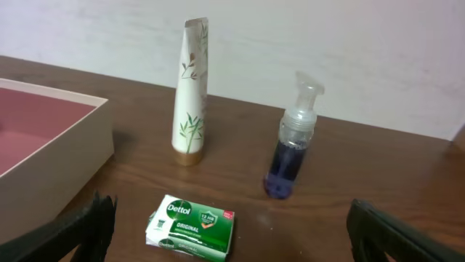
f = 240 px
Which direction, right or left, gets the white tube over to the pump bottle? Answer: right
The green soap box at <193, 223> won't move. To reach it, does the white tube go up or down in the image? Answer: down
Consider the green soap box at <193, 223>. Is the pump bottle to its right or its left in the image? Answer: right
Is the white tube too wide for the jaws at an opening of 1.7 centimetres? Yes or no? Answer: yes
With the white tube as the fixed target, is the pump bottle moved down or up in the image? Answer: up
